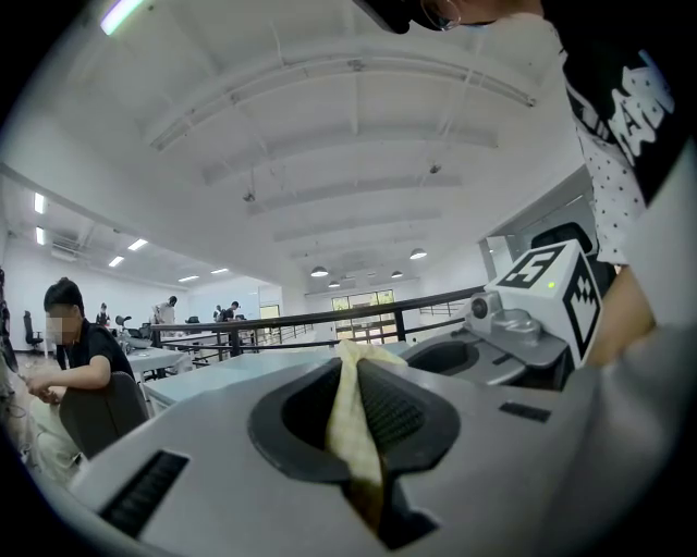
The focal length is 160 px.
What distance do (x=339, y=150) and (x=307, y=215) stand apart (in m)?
2.161

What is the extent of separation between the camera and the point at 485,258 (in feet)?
11.869

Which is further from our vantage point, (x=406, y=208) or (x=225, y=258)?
(x=406, y=208)

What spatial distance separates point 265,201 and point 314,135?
203.9 cm

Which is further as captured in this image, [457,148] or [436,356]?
[457,148]

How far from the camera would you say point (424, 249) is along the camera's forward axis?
644.2 centimetres

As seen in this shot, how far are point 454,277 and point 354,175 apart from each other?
461.7 centimetres

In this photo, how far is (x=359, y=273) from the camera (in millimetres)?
6660

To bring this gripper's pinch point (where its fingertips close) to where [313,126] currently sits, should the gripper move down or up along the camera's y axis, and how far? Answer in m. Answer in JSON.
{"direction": "up", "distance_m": 2.353}

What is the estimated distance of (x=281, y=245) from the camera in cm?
541.2

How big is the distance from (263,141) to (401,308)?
3047 millimetres

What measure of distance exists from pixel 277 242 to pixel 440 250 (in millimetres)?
5784

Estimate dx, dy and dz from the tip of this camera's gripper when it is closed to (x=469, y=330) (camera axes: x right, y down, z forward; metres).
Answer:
(0.103, -0.006, 0.014)

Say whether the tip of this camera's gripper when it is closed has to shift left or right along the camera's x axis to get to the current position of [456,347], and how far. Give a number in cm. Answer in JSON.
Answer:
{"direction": "right", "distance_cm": 8.3}

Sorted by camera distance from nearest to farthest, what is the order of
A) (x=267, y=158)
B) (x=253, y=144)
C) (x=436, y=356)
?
(x=436, y=356) < (x=253, y=144) < (x=267, y=158)

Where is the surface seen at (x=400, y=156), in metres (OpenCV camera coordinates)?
(1.057, -2.400, 2.731)

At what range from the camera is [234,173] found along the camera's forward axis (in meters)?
2.329

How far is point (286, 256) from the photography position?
6.007 metres

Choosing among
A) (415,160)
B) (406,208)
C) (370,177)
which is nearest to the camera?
(415,160)

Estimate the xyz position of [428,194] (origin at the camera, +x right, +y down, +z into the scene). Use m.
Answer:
(2.227, -2.268, 3.928)

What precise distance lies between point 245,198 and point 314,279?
4604 mm

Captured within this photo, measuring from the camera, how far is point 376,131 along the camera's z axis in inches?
84.38

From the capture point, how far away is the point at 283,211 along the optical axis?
3980 millimetres

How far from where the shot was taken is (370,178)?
3360mm

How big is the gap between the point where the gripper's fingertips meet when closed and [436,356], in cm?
7.1

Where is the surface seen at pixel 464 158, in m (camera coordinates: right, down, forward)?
(2.547, -2.582, 2.636)

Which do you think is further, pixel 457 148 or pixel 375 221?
pixel 375 221
